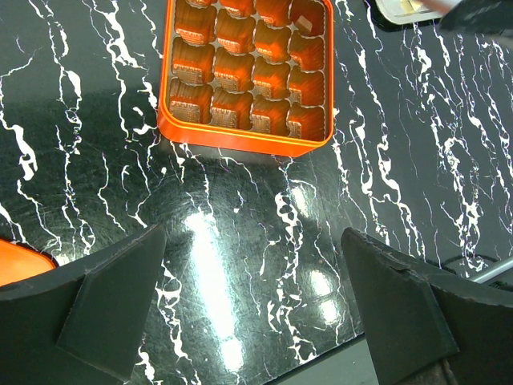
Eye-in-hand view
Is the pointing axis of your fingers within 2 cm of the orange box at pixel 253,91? No.
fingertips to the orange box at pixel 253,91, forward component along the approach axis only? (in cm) 20.6 cm.
